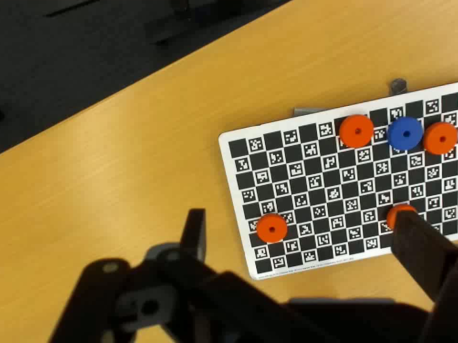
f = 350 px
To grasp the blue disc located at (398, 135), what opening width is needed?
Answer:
38 millimetres
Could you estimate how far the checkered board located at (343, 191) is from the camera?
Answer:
416 millimetres
